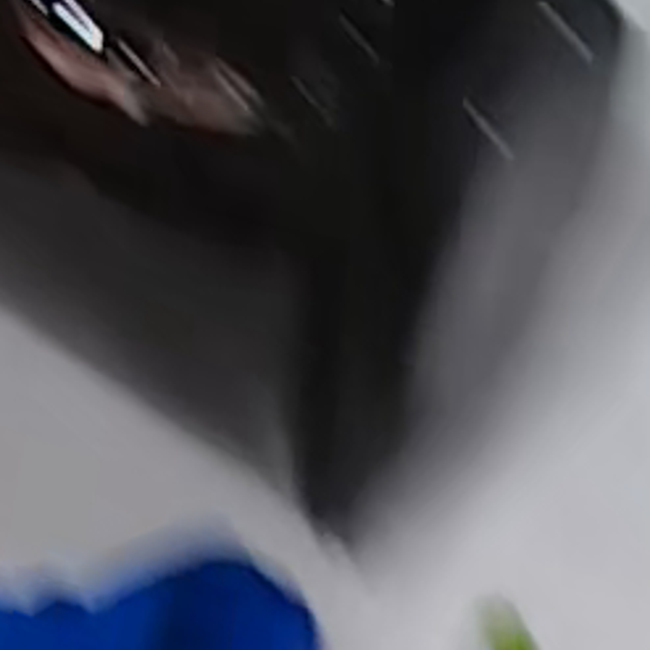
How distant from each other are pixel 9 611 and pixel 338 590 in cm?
14.9

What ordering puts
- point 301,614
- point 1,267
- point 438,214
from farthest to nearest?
point 1,267
point 301,614
point 438,214

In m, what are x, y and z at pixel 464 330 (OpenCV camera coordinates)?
(0.068, 0.002, 0.785)

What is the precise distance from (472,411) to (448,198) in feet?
0.576

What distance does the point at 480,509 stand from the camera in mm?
735

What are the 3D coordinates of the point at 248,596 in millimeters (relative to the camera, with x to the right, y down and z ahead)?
(-32, 112, 664)

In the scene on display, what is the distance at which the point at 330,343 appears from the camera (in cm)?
68.2

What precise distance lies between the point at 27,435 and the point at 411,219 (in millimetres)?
245

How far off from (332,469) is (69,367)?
0.146 m

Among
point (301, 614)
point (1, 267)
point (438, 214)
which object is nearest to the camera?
point (438, 214)

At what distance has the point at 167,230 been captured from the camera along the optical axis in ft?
2.241

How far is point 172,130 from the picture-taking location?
654mm

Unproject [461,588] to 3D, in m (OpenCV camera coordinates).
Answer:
(0.060, 0.115, 0.711)

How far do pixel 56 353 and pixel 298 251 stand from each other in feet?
0.554

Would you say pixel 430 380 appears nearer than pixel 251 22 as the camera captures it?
No

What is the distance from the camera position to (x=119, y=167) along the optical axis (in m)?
0.675

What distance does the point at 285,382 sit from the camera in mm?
702

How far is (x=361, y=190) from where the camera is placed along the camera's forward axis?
2.066 feet

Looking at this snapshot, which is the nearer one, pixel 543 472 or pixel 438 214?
pixel 438 214

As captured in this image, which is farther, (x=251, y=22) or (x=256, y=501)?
(x=256, y=501)

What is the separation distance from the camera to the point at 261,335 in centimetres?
69.4

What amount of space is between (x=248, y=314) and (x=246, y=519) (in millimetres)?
105

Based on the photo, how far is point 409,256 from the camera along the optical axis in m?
0.640
